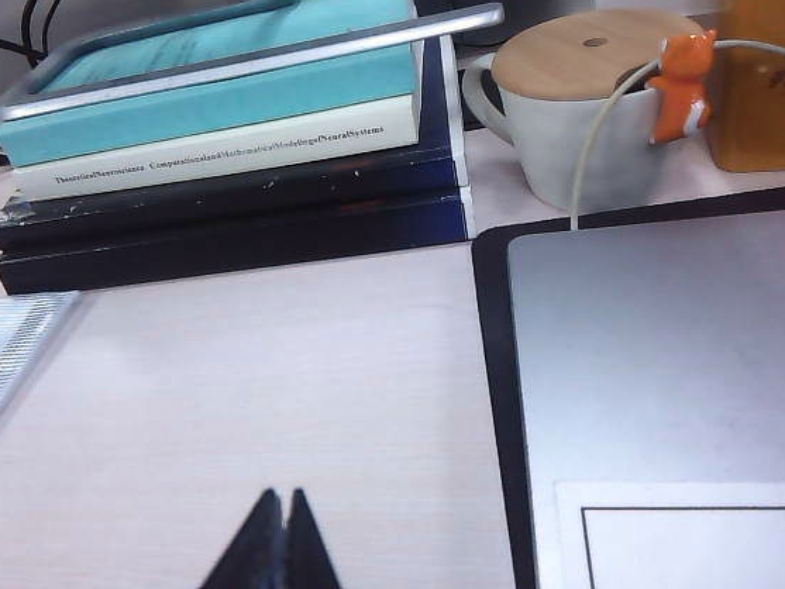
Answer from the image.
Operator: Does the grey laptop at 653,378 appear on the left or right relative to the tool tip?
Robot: Right.
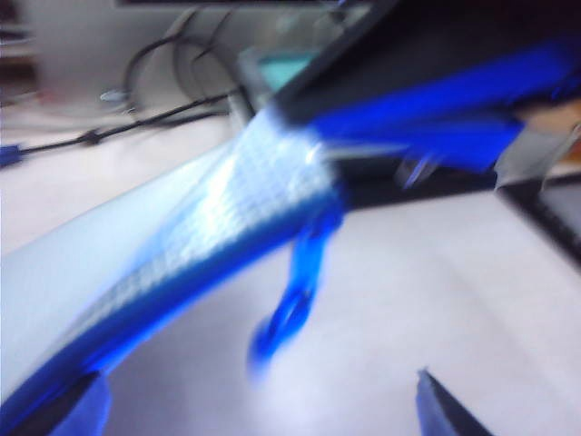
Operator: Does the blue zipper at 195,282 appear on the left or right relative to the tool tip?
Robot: Left.
